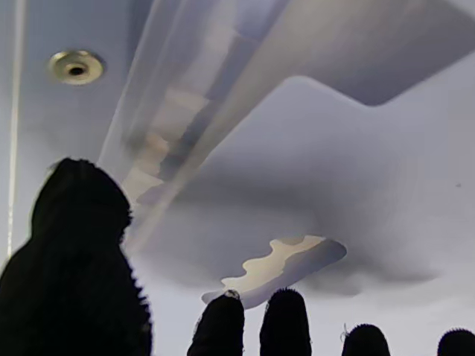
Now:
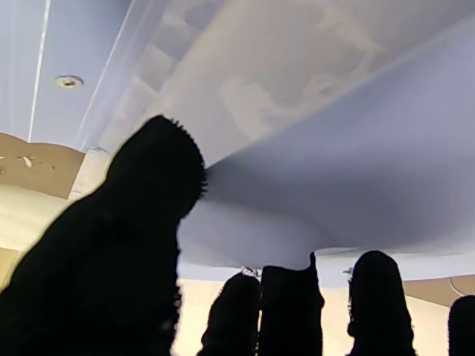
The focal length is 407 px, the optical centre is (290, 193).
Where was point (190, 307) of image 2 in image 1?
out of view
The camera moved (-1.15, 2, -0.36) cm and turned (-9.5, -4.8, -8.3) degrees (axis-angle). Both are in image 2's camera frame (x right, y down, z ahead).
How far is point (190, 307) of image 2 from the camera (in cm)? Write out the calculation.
Match in image 1: out of view, so can't triangulate
Depth ≈ 43.2 cm
